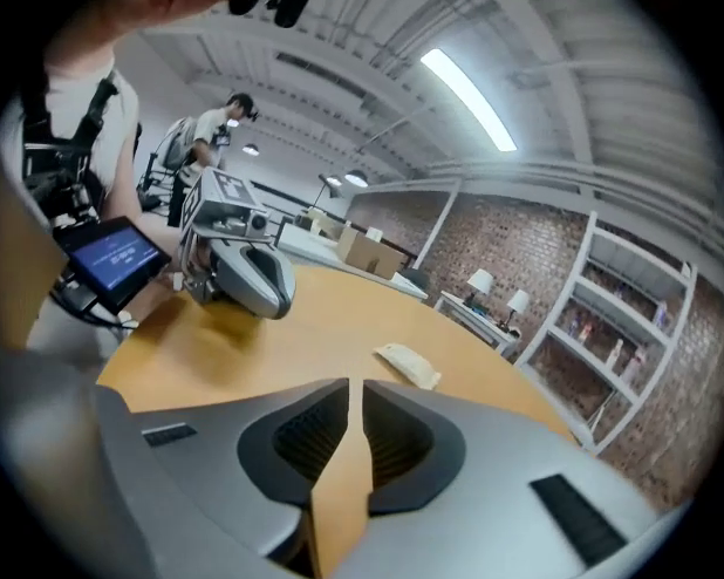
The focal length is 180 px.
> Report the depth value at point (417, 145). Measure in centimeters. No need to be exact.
259 centimeters
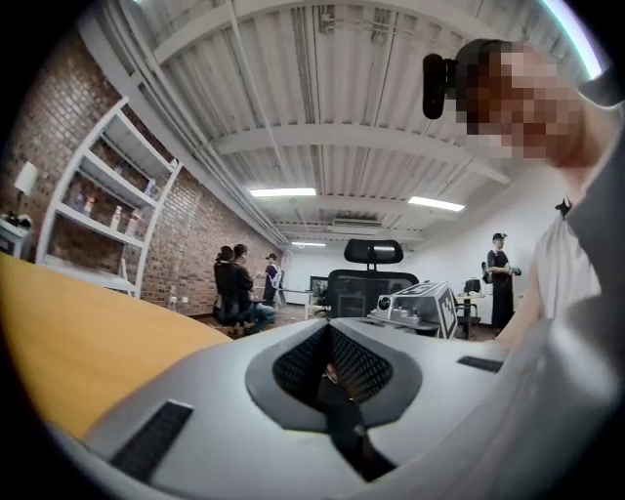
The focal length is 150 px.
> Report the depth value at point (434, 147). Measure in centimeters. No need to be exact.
157 centimeters
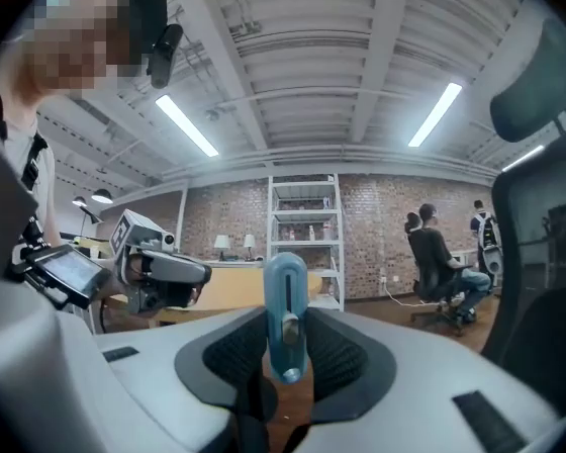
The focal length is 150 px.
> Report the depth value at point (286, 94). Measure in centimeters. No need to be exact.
169 centimeters
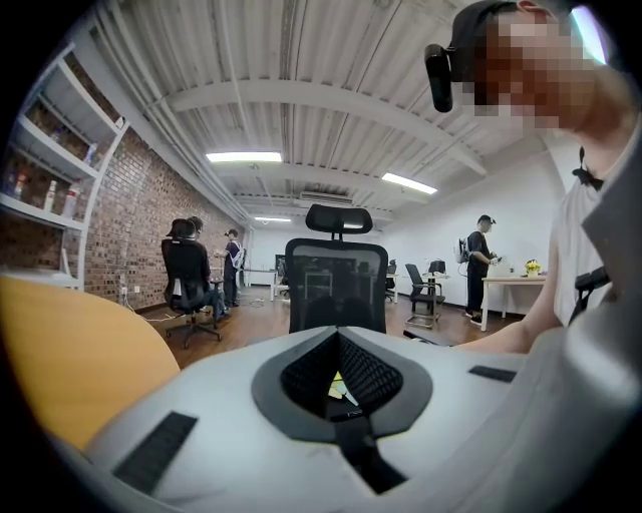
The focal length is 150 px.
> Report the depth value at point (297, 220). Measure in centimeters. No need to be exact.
471 centimeters
